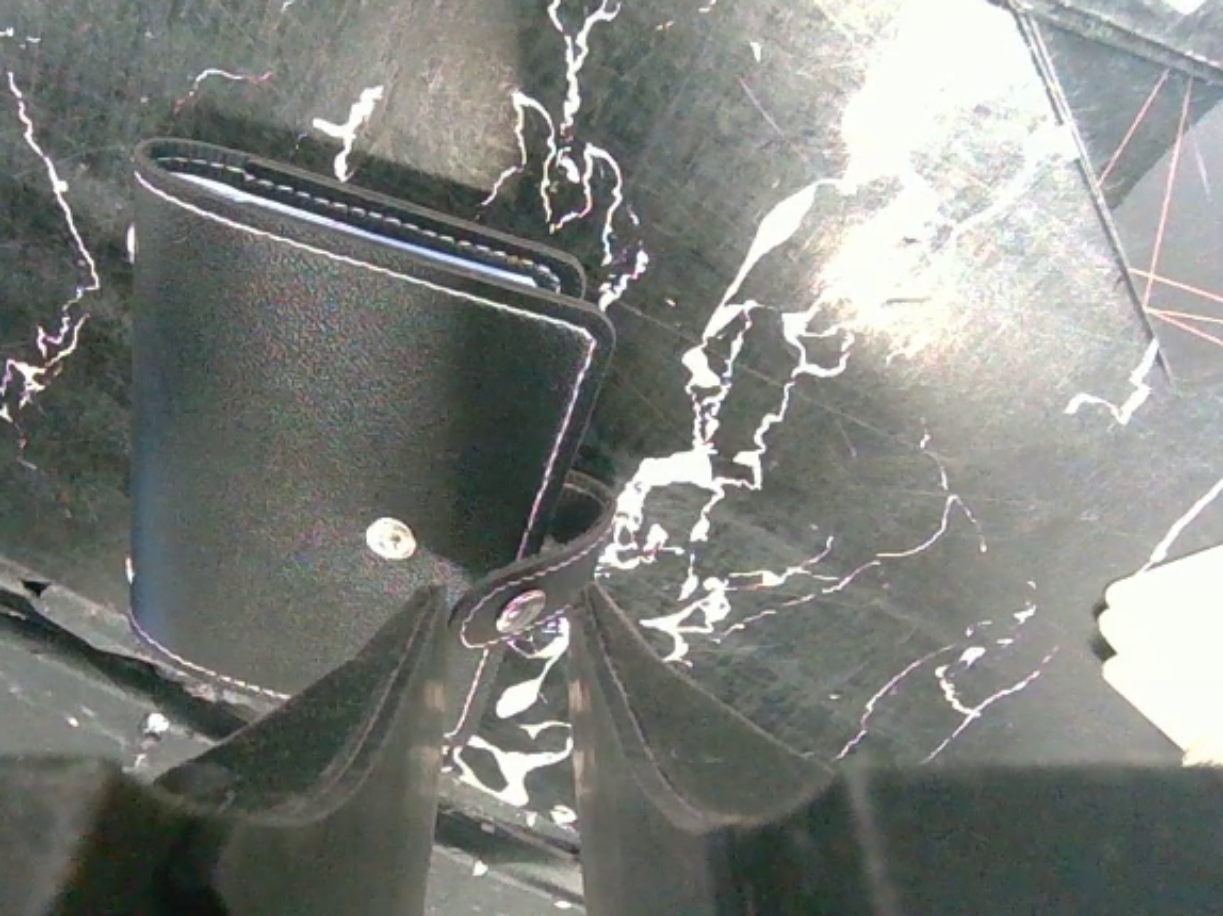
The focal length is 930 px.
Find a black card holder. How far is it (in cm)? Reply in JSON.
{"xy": [373, 341], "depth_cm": 14.2}
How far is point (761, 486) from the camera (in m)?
0.171
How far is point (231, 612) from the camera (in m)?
0.181
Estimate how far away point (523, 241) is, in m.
0.146
